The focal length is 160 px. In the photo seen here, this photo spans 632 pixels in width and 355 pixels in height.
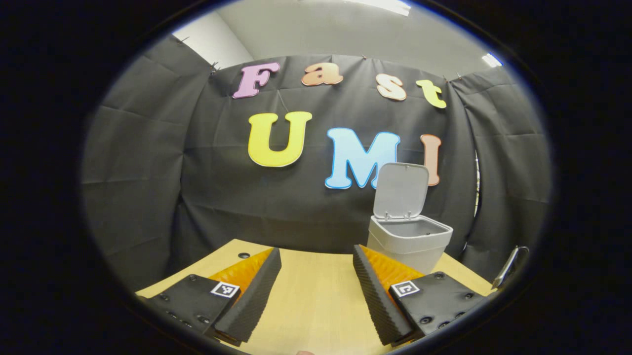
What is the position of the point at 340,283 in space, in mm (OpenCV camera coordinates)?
(99, 431, 475)

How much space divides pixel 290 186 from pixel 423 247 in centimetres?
62.0

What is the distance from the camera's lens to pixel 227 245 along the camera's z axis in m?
0.69

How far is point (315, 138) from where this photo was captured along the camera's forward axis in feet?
2.39

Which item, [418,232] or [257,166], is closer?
[418,232]

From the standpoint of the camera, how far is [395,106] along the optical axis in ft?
2.25

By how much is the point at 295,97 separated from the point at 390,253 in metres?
0.87

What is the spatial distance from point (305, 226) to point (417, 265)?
55.7cm

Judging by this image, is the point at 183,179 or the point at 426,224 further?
the point at 183,179

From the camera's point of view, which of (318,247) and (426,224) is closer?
(426,224)

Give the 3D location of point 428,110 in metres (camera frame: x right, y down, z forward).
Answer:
(0.660, -0.478, 0.646)

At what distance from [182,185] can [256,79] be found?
90.8cm

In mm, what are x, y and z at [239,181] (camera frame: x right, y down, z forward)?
(-392, -8, 755)

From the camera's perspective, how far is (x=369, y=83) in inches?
27.36

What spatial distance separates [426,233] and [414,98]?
2.698ft

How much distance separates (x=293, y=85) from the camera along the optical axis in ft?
2.38

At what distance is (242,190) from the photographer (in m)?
0.76

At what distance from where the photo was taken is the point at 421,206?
48.9 centimetres

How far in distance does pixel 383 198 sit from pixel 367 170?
0.776 ft

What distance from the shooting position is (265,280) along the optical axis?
9.3 cm

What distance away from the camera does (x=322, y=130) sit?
2.386ft
